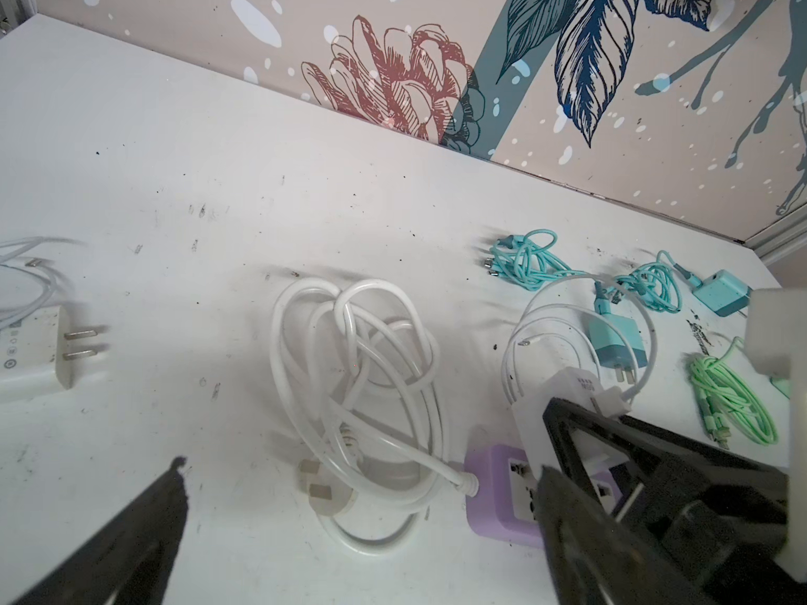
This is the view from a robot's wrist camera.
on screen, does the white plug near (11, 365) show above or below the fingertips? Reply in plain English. The white plug near (11, 365) appears above the fingertips in the 2D image.
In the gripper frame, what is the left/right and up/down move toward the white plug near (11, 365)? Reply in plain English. In the gripper's own frame, pointing the fingers straight at the white plug near (11, 365) calls for a shift of 18.5 centimeters left and 3.4 centimeters down.
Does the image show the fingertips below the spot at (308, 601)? No.
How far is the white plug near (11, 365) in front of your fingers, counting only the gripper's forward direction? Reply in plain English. For the fingertips to be even with the white plug near (11, 365), the arm must advance 8.7 centimeters.
